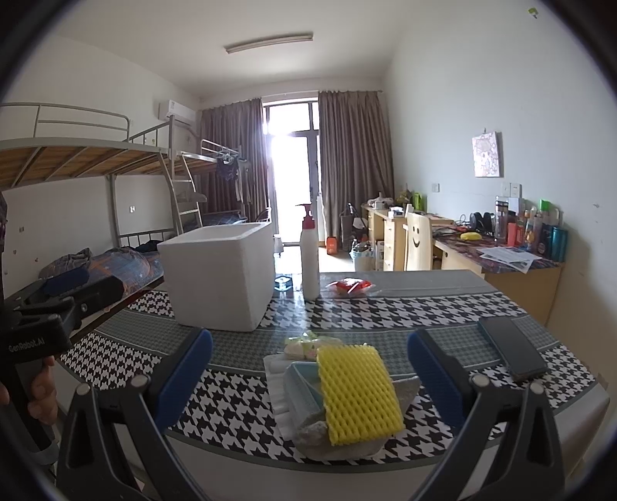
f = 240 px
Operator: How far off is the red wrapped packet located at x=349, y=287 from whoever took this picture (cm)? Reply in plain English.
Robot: The red wrapped packet located at x=349, y=287 appears at a camera distance of 45.7 cm.
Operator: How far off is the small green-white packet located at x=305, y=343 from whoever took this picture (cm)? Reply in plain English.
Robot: The small green-white packet located at x=305, y=343 appears at a camera distance of 27.5 cm.
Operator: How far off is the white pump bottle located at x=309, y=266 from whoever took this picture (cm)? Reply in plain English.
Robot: The white pump bottle located at x=309, y=266 appears at a camera distance of 43.6 cm.
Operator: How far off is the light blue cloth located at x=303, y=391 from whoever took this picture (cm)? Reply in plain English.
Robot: The light blue cloth located at x=303, y=391 appears at a camera distance of 19.5 cm.
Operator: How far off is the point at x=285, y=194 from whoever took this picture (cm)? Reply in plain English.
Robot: The point at x=285, y=194 appears at a camera distance of 351.6 cm.
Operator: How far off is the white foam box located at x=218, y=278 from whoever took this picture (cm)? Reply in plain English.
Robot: The white foam box located at x=218, y=278 appears at a camera distance of 31.7 cm.
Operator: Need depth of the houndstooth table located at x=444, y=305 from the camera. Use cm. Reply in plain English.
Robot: The depth of the houndstooth table located at x=444, y=305 is 38.2 cm.
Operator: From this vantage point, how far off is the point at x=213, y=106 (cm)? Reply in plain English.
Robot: The point at x=213, y=106 has a depth from the camera of 299.4 cm.
